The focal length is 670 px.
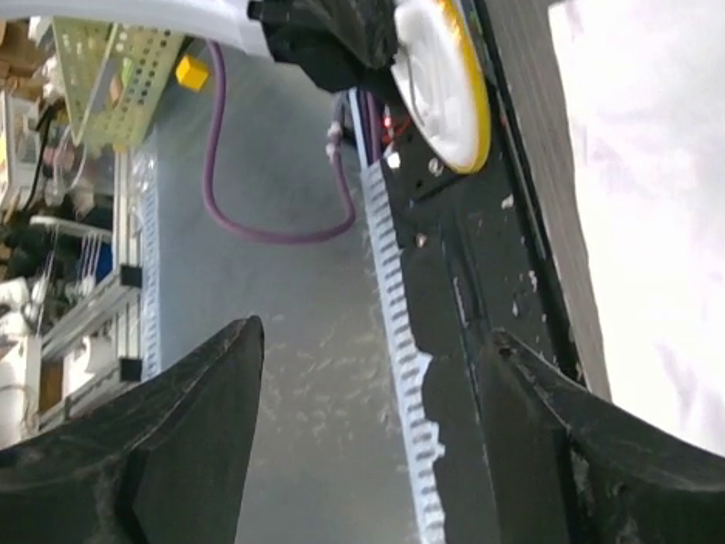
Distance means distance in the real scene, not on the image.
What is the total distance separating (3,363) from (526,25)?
0.82m

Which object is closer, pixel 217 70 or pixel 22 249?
pixel 217 70

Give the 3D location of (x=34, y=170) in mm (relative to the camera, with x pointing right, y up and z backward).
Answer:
(-1300, 403, -2672)

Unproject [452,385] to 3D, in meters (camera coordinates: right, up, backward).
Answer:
(0.059, -0.074, -0.435)

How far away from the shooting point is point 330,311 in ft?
1.77

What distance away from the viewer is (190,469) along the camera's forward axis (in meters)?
0.09

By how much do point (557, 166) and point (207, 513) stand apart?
1.151 feet

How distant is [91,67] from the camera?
90.9cm

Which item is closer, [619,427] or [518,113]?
[619,427]

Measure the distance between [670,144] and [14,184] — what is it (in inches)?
107.05

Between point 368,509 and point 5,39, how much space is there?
3.64 meters

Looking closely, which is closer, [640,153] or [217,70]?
[640,153]

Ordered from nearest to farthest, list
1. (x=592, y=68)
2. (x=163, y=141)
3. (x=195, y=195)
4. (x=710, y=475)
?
(x=710, y=475) < (x=592, y=68) < (x=195, y=195) < (x=163, y=141)

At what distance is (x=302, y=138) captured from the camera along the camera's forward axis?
61.7 cm

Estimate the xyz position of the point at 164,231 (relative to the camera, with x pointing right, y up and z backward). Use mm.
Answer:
(-231, 48, -788)

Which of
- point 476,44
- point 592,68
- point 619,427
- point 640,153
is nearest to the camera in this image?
point 619,427

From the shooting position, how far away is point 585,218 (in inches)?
15.08

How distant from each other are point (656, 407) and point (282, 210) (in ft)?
1.25

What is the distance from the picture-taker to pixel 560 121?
411 mm

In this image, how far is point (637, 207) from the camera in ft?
1.18

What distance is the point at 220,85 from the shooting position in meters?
0.75

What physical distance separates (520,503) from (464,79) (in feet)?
0.22

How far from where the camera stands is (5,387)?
2.962 feet
